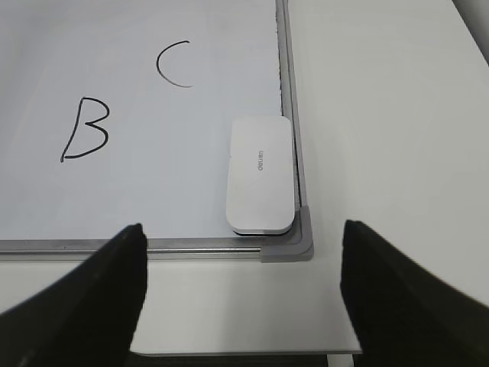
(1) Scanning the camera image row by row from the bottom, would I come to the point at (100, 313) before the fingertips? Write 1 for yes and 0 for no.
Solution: 1.
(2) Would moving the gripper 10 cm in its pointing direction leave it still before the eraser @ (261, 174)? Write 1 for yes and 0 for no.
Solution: 1
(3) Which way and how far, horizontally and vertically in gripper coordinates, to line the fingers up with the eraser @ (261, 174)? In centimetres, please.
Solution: Aligning the claw with the eraser @ (261, 174) in the end effector's frame takes 2.1 cm right and 7.3 cm down.
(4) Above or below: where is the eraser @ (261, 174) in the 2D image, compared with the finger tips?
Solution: The eraser @ (261, 174) appears above the finger tips in the 2D image.
